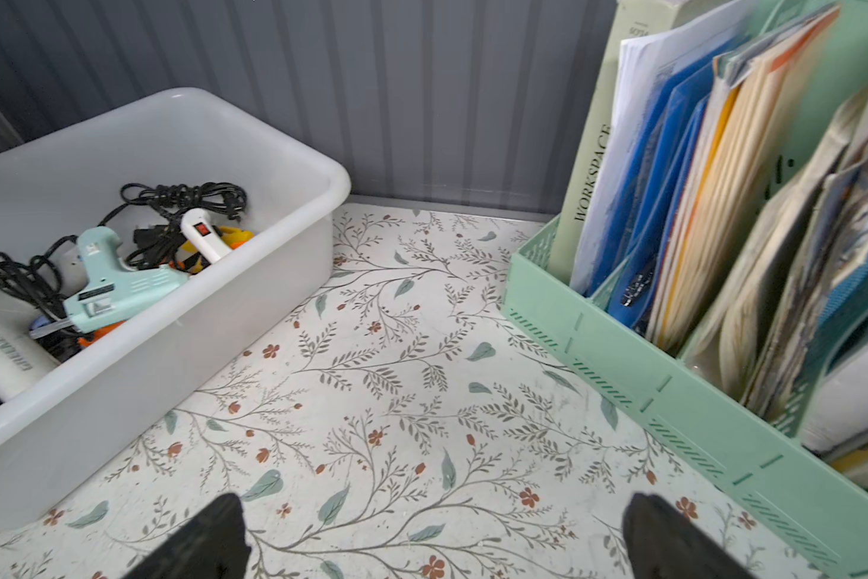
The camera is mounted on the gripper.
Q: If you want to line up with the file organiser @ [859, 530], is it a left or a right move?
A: right
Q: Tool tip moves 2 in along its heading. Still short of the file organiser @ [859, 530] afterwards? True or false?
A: True
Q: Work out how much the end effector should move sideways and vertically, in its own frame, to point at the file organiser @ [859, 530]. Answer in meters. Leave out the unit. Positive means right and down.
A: (0.274, 0.165)
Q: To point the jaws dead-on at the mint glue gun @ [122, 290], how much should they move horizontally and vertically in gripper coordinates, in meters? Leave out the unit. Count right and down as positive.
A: (-0.305, 0.083)
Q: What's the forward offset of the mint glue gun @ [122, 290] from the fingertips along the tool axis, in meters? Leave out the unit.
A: 0.270
